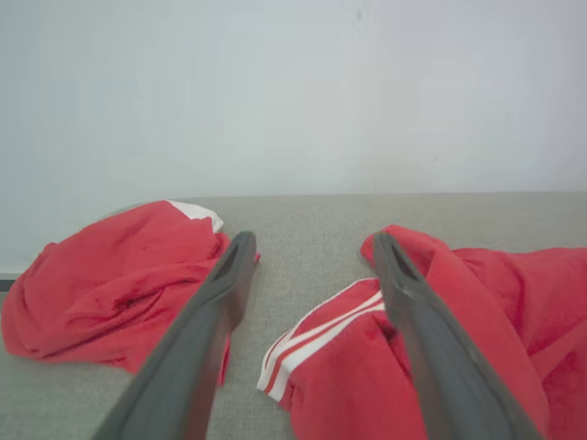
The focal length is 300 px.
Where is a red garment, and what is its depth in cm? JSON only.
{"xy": [97, 298], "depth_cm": 21.0}
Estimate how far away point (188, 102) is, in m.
0.536
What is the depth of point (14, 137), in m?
0.548
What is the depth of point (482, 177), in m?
0.635
